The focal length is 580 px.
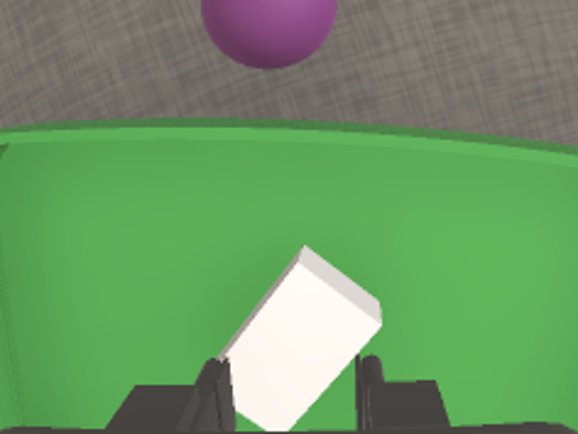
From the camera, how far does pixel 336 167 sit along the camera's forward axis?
0.668 feet

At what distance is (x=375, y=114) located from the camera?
201 mm

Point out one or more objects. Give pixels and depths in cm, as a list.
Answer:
- bin [211,226]: 21.3 cm
- ball [268,3]: 15.7 cm
- block [297,342]: 19.3 cm

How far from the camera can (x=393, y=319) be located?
0.697 ft

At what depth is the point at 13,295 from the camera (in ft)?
0.75

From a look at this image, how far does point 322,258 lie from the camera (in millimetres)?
210
